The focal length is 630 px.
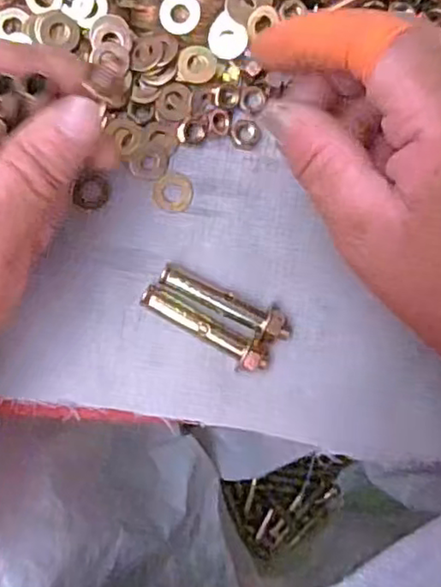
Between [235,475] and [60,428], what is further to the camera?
[235,475]

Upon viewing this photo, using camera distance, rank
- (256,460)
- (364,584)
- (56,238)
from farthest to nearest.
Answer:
(256,460) → (364,584) → (56,238)

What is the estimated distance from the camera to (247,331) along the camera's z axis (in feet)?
0.844

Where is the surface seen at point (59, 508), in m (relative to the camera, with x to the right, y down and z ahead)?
(-0.087, 0.113, 0.352)

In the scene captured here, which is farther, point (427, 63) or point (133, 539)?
point (133, 539)

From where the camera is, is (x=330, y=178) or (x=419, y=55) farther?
(x=330, y=178)

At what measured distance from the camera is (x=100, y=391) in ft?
0.851

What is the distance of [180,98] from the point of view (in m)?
0.260

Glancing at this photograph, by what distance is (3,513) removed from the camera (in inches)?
13.06

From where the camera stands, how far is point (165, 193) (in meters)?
0.264

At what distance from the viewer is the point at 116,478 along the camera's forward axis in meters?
0.424

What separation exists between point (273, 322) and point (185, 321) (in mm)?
35

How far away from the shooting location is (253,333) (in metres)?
0.257

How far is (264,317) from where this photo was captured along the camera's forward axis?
0.257 metres

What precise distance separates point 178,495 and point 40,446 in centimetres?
17.0

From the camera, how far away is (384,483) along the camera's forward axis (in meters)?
0.463

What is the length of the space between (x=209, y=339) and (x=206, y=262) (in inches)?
1.27

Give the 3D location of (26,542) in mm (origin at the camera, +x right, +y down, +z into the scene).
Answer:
(-99, 123, 333)

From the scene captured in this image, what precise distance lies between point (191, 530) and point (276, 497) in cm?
19.9

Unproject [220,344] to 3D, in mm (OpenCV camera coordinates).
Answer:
(-1, 19, 257)

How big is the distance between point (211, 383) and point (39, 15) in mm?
169

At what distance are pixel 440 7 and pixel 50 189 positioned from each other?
0.611ft

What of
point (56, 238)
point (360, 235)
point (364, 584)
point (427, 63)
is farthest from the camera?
point (364, 584)
